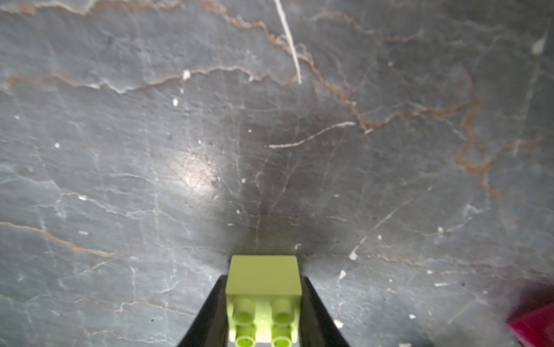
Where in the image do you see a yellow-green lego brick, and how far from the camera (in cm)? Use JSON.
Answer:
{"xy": [264, 271], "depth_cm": 8.7}

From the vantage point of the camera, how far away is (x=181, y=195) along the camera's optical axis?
0.084 m

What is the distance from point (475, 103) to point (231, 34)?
0.088 meters

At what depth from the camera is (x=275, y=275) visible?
0.085 metres

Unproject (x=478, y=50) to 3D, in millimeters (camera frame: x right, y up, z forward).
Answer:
(69, 37, 63)

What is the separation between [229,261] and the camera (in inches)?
3.87

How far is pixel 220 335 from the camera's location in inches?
2.84

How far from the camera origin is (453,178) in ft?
0.262

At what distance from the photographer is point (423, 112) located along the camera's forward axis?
0.070 metres

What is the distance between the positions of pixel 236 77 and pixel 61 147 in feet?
0.243

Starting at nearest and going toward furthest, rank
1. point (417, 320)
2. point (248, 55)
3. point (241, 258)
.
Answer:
point (248, 55), point (241, 258), point (417, 320)

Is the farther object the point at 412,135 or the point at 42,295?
the point at 42,295

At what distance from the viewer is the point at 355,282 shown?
103 mm

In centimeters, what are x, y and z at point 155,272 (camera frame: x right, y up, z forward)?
(-5.8, -4.8, 10.2)

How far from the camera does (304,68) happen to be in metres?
0.065

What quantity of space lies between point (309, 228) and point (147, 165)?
7.4 cm

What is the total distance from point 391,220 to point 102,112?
0.408 ft
